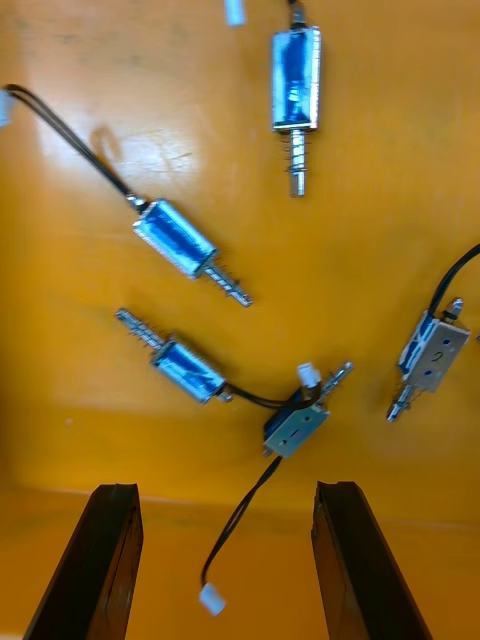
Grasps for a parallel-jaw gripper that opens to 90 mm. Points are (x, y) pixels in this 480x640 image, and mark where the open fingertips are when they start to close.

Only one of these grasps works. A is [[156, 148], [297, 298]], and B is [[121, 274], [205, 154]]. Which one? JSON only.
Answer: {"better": "B", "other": "slips"}

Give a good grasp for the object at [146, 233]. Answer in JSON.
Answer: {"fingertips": [[174, 287], [236, 221]]}

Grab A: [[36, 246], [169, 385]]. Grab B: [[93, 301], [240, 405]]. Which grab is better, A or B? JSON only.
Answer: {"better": "B", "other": "slips"}

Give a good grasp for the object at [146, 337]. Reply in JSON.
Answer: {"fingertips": [[150, 378], [202, 319]]}

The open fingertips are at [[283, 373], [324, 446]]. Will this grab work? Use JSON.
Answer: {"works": true}

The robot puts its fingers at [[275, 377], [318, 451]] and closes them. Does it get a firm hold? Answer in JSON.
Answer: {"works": true}

